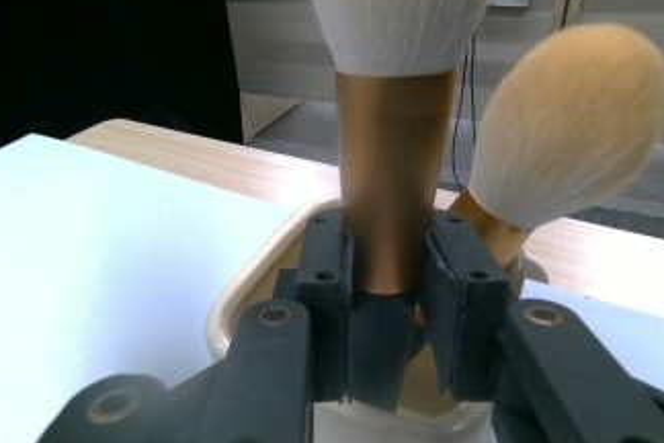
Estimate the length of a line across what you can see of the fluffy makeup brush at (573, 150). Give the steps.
Real span ≈ 3.9 cm
Opposite edges: (507, 78), (614, 194)
Span in pixels = √((614 − 507)² + (194 − 78)²) = 158 px
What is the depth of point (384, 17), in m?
0.062
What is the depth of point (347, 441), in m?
0.094
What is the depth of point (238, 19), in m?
1.562
